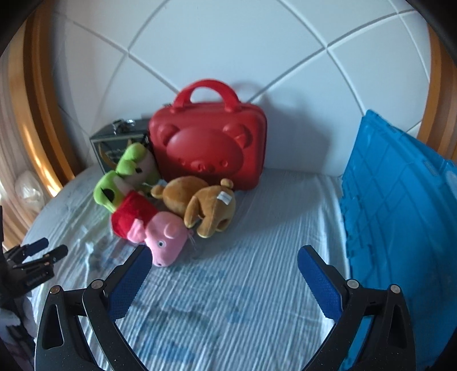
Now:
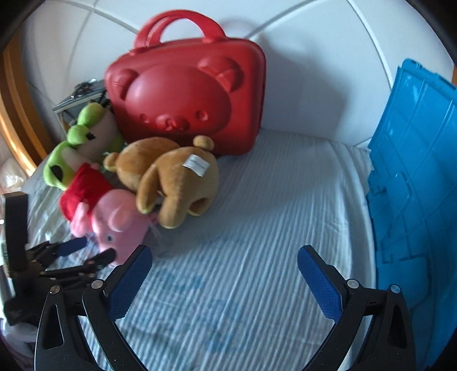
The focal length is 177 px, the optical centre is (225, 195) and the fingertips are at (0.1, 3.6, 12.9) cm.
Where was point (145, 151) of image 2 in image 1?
[186, 186]
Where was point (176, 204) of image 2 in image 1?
[211, 221]
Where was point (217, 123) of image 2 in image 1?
[234, 168]
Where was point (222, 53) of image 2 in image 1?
[238, 121]
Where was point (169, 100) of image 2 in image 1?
[202, 151]
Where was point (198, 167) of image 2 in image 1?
[225, 199]
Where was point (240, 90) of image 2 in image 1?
[250, 147]
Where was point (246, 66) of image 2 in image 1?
[254, 131]
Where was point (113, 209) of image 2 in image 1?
[165, 224]
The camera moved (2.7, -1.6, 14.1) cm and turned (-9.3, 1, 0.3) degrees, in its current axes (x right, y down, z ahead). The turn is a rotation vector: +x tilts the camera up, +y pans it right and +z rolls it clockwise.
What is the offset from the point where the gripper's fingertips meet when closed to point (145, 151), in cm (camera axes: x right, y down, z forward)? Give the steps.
In image 1: (186, 186)
Lens distortion: too large to triangulate
Depth ≈ 22.4 cm
Right of the camera ≈ -11.3 cm
Down from the camera ≈ -6.2 cm
From the fingertips = (right, down, depth) - fingertips = (-11.3, -6.2, 22.4) - (0.1, 3.6, 12.9) = (-11.4, -9.8, 9.5) cm
Is that point where the fingertips would close? no
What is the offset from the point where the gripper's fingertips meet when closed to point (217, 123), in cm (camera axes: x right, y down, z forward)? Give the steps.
In image 1: (234, 168)
Lens distortion: too large to triangulate
Depth ≈ 26.5 cm
Right of the camera ≈ -1.3 cm
Down from the camera ≈ -11.4 cm
From the fingertips = (right, down, depth) - fingertips = (-1.3, -11.4, 26.5) - (0.1, 3.6, 12.9) = (-1.4, -15.0, 13.6) cm
Is that point where the fingertips would close? no
